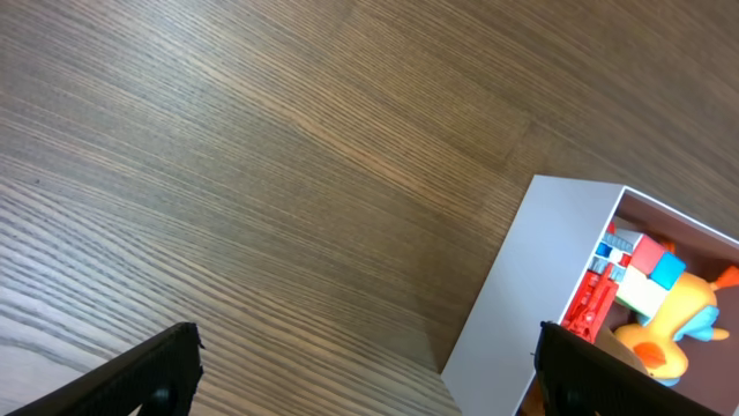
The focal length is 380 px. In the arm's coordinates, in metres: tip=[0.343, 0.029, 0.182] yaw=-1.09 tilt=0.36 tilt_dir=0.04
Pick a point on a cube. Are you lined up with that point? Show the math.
Cube: at (665, 275)
Where the gripper would land: (328, 219)
Error right in the image ≈ 0.252 m
Error up in the image ≈ -0.039 m
Image right, in the arm's axes = (cos(yaw), sin(yaw)) = (cos(-1.09), sin(-1.09)) = (0.462, -0.887)
Image up, in the arm's axes = (-sin(yaw), cos(yaw)) = (0.887, 0.462)
Move = error right * image right + error up * image up = 0.252 * (0.462, -0.887) + (-0.039) * (0.887, 0.462) = (0.082, -0.242) m
Target = tip + move = (0.343, 0.029) + (0.082, -0.242) = (0.425, -0.213) m
Distance to move = sqrt(0.082^2 + (-0.242)^2) = 0.256 m
Lined up (within 0.02 m)? 0.256 >= 0.02, so no
